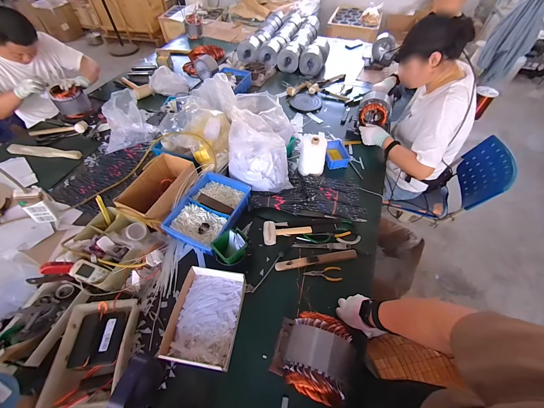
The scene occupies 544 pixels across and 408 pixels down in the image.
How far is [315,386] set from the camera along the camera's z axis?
0.47 metres

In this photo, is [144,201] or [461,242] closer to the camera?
[144,201]

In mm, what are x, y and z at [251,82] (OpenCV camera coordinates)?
(-131, -784, 1531)

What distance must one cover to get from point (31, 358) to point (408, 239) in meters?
1.50

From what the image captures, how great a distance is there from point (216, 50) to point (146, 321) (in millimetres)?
1879

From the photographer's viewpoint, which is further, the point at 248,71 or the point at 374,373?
the point at 248,71

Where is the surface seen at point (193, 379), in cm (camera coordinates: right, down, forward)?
(-20.9, 46.6, 63.1)

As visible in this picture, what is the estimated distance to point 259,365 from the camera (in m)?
0.64

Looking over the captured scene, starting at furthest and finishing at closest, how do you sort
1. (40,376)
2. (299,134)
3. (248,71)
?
1. (248,71)
2. (299,134)
3. (40,376)

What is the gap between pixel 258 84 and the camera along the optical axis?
154.9 cm

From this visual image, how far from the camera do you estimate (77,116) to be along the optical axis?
4.200 ft

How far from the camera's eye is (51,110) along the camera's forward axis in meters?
1.35

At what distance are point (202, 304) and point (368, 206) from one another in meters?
0.71

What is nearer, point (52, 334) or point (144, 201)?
point (52, 334)

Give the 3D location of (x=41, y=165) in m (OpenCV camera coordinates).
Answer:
(-1.071, -0.179, 1.105)

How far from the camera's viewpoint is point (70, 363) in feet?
2.00

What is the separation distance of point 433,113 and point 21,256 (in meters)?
1.57

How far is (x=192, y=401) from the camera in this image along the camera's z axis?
603 millimetres

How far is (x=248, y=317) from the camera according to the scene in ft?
2.34

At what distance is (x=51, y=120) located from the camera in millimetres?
1284

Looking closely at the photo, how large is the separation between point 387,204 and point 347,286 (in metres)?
0.72

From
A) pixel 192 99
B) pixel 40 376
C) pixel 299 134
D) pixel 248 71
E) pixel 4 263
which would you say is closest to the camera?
pixel 40 376

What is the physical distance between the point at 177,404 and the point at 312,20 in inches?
103.37
